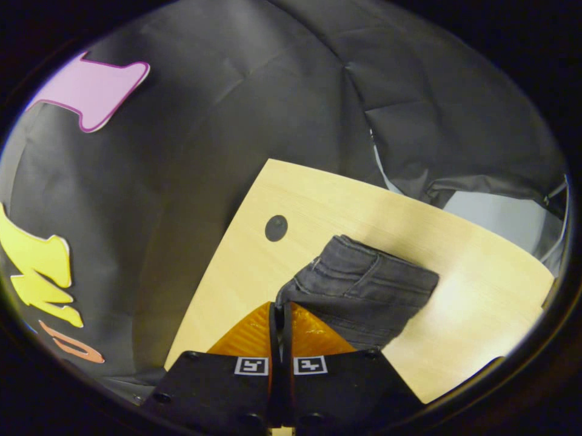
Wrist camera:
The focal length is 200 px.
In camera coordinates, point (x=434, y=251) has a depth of 19.4 centimetres.
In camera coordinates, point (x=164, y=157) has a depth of 27.6 centimetres.
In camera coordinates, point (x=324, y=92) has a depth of 40.5 centimetres.
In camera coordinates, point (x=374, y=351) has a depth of 6.0 centimetres.
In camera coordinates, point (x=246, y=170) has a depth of 42.8 centimetres.
